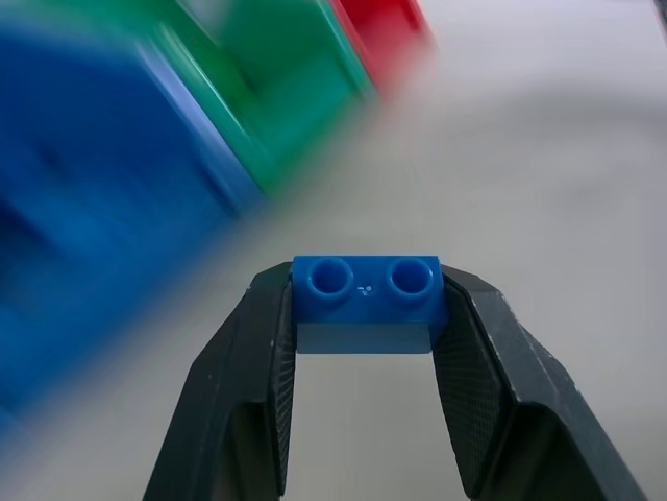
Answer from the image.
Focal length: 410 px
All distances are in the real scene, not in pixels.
The segment joining the spot at pixel (x=375, y=351) and the spot at pixel (x=274, y=479) has a length of 38 millimeters.
The estimated depth of the spot at pixel (x=274, y=479) from the camera is 68 millimeters.
Straight-line distance, the spot at pixel (x=265, y=319) to the spot at pixel (x=331, y=337): 22 millimeters.
The 3D distance between the spot at pixel (x=365, y=289) and the spot at pixel (x=430, y=328) comes to 16 millimeters.
As far as I can tell, the spot at pixel (x=375, y=351) is 97 millimeters from the camera.
The distance from the camera to the spot at pixel (x=438, y=317) is 84 millimeters.
The photo places the spot at pixel (x=430, y=328) at a depth of 85 millimeters.
